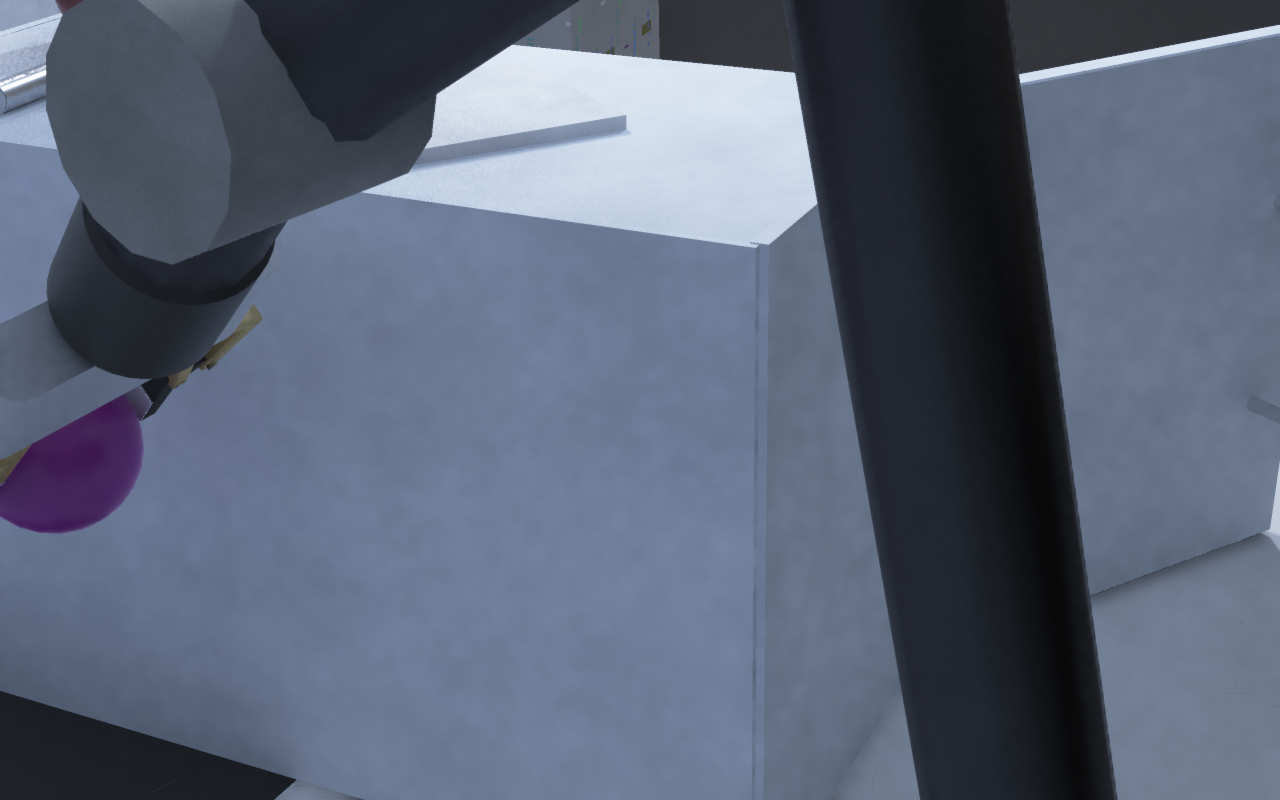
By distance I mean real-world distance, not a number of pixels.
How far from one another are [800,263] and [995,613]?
0.242 m

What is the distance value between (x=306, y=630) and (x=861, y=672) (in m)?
0.252

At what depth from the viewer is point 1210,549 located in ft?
3.326

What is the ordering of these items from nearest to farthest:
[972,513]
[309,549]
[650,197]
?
[972,513]
[650,197]
[309,549]

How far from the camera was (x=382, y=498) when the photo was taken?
2.469ft

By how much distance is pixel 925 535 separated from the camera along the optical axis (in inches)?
17.59

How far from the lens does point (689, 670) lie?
71.7 cm

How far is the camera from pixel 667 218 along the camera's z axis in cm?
66.1

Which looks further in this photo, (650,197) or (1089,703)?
(650,197)

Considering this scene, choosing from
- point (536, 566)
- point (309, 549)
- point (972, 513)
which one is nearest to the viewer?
point (972, 513)

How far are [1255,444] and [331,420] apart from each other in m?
0.530

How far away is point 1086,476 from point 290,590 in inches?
16.16

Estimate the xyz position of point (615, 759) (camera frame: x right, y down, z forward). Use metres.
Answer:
(-0.010, 0.149, 0.753)

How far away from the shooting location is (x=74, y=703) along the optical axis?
894mm

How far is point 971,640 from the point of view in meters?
0.451

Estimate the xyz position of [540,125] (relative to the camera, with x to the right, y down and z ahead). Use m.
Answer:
(-0.041, -0.113, 0.752)

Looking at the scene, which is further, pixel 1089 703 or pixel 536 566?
pixel 536 566

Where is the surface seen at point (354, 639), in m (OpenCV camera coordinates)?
(-0.124, 0.104, 0.792)

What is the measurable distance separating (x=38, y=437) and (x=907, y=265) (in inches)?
12.96

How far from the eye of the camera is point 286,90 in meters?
0.439

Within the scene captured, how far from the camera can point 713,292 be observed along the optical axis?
2.118 feet

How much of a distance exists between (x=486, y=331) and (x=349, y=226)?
0.224ft
